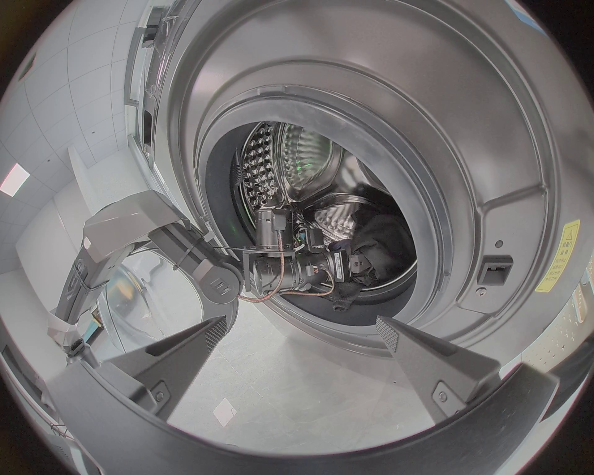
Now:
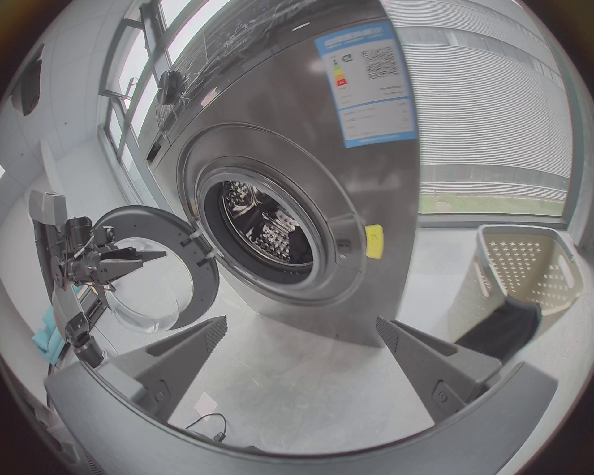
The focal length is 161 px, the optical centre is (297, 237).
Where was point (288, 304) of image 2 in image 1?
[333, 344]
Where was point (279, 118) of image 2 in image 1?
out of view
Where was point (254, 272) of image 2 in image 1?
[285, 297]
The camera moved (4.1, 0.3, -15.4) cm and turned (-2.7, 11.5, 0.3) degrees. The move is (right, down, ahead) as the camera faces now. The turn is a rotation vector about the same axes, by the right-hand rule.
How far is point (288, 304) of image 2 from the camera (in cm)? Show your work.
Match in image 1: (333, 344)
Lens distortion: too large to triangulate
Depth: about 45.7 cm
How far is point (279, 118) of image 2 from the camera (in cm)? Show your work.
Match in image 1: out of view, so can't triangulate
Depth: about 14.9 cm
